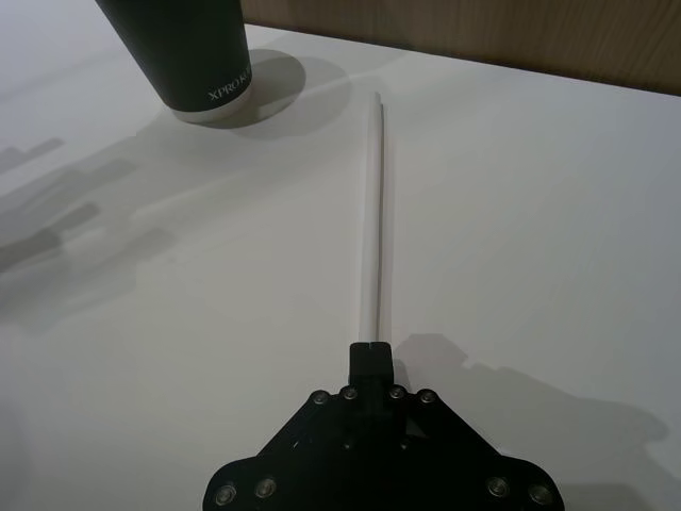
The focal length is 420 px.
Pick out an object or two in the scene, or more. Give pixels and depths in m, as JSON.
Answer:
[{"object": "cup", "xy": [198, 52], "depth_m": 0.241}, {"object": "straw", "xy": [371, 213], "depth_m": 0.229}]

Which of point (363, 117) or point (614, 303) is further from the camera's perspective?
point (363, 117)

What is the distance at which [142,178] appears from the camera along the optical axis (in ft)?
0.86

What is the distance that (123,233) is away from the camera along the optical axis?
237 mm

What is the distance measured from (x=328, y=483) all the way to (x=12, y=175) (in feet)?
0.97

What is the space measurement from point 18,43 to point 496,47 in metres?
0.41

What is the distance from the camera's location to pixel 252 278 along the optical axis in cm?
21.3

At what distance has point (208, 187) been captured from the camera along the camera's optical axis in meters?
0.25

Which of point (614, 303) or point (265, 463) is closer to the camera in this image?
point (265, 463)

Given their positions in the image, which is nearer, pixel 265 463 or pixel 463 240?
pixel 265 463

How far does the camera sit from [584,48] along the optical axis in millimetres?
262

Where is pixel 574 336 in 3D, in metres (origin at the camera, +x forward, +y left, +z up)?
(0.183, -0.102, -0.036)

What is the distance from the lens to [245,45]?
26.7cm

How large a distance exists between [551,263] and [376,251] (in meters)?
0.09

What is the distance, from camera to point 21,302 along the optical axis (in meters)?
0.22

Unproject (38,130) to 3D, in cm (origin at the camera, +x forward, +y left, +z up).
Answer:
(29.8, 21.9, 9.1)

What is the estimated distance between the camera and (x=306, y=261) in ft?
0.71

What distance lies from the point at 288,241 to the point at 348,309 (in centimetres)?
5.2
